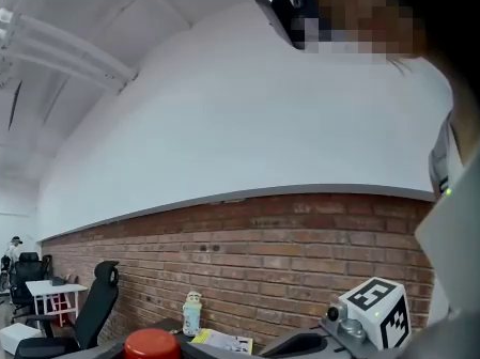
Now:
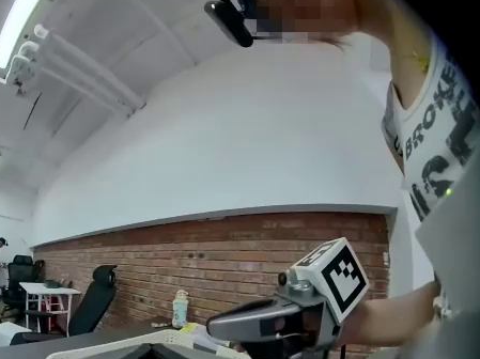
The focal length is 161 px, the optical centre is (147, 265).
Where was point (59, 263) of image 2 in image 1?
[64, 257]
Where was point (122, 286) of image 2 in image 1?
[127, 283]
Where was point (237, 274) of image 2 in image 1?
[261, 271]
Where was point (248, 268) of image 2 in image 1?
[275, 265]
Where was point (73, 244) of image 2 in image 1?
[76, 237]
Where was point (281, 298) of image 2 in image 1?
moved
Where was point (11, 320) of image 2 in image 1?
[22, 319]
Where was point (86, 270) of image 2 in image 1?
[90, 265]
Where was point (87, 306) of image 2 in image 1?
[90, 306]
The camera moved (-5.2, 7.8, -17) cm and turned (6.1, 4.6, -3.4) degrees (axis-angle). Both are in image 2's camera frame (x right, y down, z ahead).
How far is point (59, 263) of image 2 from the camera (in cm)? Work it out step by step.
Same point in image 1: (64, 257)
Lens distortion: too large to triangulate
Depth ≈ 247.9 cm
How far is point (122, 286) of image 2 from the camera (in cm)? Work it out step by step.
Same point in image 1: (127, 283)
Lens distortion: small
With the camera's turn undone = (127, 283) rotated by (-6.1, -4.6, 3.4) degrees = (112, 299)
Shift in y = 299 - 286 = 13 px
Pixels from centre = 299 - 265 = 34 px
Depth = (focal length × move down - pixels from centre × move ahead) / shift = (161 × 7.8 - 34 × (-17)) / 13 = (1255.8 - (-578)) / 13 = 1833.8 / 13 = 141.1 cm
